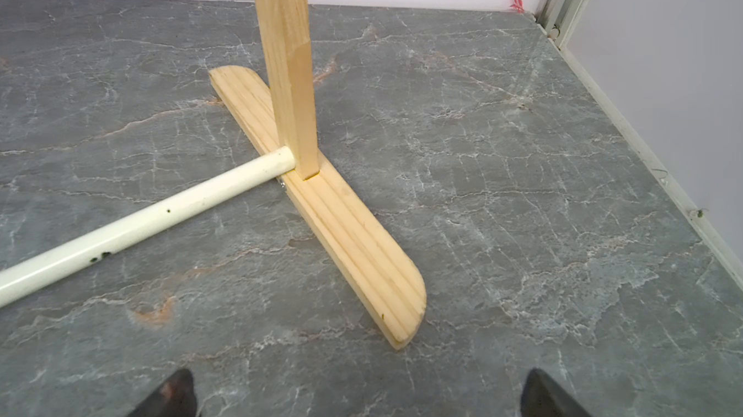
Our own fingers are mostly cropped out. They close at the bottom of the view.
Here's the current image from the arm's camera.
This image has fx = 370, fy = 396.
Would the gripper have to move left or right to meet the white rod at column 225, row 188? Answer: left
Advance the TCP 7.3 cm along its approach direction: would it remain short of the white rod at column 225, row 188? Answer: Yes
